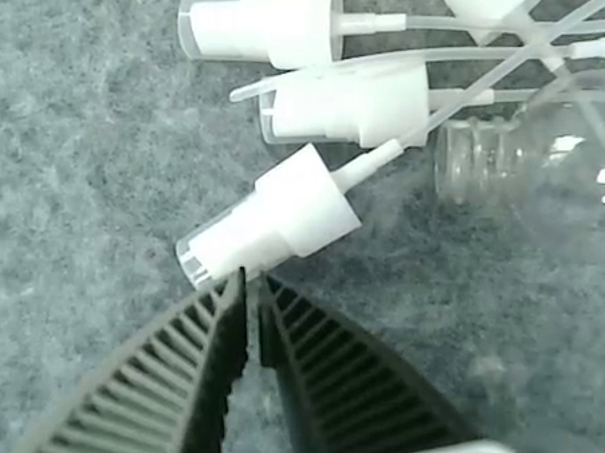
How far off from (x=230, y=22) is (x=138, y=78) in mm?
30

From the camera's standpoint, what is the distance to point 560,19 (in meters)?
0.152

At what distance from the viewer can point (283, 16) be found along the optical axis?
0.135 m

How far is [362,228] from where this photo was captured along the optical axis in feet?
0.487

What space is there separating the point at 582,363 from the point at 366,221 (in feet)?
0.195

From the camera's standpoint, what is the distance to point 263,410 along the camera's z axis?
143 millimetres

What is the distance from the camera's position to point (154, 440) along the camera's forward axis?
8.7 cm

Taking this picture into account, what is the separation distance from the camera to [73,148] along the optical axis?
6.14 inches

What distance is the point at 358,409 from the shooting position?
0.092m

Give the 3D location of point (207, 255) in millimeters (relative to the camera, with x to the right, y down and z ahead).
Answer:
(-22, 7, 140)

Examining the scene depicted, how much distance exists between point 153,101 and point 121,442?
0.094 meters

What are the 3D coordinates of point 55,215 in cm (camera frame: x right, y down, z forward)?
(-6.2, -0.3, 15.4)

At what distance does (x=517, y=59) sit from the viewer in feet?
0.484

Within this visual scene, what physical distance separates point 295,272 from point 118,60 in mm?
72

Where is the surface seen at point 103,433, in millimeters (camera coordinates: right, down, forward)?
(-28, 30, 88)

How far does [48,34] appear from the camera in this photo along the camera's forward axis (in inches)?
6.30

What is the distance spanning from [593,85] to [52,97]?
135 mm
